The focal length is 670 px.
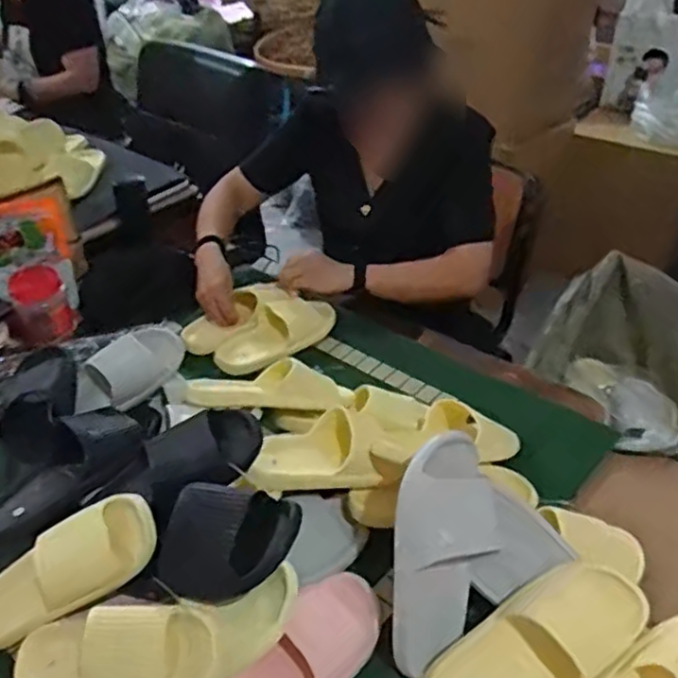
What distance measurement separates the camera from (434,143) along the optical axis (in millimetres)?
1256

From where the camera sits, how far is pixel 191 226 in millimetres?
1379

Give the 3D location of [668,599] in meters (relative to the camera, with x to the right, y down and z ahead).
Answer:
(0.377, 0.300, 0.762)

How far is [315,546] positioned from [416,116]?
31.87 inches

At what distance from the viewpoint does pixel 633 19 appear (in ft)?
6.859

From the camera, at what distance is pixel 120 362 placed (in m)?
0.972

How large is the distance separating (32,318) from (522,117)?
1.406 metres

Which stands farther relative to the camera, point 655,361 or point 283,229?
point 283,229

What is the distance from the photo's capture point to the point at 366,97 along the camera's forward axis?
122.6 centimetres

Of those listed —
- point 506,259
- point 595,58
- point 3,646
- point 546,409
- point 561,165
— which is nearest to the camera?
point 3,646

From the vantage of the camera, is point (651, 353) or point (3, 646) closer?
point (3, 646)

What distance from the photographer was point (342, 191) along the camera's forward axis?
131.8 cm

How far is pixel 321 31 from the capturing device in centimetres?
112.6

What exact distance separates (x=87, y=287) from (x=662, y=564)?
1083 mm

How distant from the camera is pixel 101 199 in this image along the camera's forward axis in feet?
4.810

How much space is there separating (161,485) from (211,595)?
152 millimetres

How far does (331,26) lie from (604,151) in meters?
1.090

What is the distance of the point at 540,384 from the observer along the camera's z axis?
1.075 meters

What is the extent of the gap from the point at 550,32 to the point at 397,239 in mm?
887

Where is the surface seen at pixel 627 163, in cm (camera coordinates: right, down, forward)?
(79.9, -48.4, 193.3)

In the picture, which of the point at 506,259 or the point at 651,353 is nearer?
the point at 651,353

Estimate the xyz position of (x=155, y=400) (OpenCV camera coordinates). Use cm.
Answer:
(-27.2, 9.1, 97.5)

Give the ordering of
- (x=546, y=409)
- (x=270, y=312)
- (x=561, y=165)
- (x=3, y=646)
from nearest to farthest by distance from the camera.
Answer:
(x=3, y=646) → (x=546, y=409) → (x=270, y=312) → (x=561, y=165)
